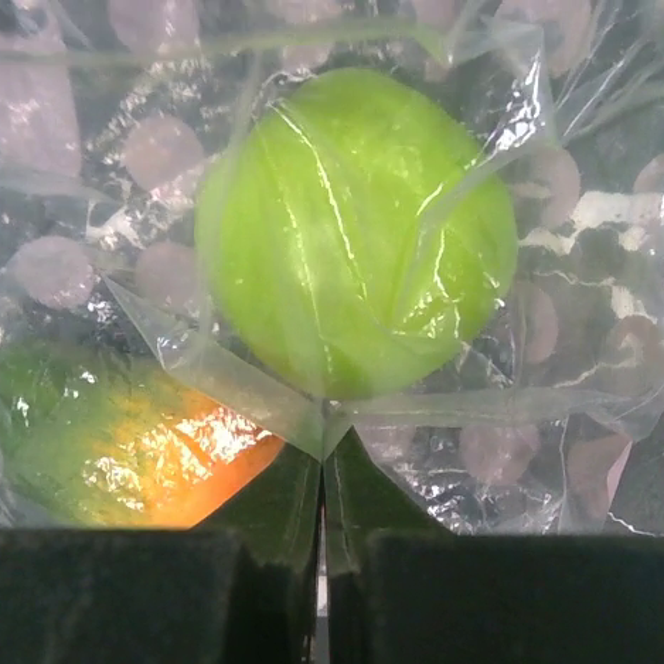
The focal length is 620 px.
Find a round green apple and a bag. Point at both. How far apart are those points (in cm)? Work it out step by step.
Round green apple: at (357, 255), depth ≈ 14.3 cm
Bag: at (306, 218), depth ≈ 14.2 cm
Gap across the image ≈ 1.4 cm
Depth gap = 14.3 − 14.2 = 0.1 cm
Straight-line distance = √(gap across the image² + depth gap²) = √(1.4² + 0.1²) = 1.4 cm
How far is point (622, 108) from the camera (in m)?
0.17
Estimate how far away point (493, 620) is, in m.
0.03
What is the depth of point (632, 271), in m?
0.18
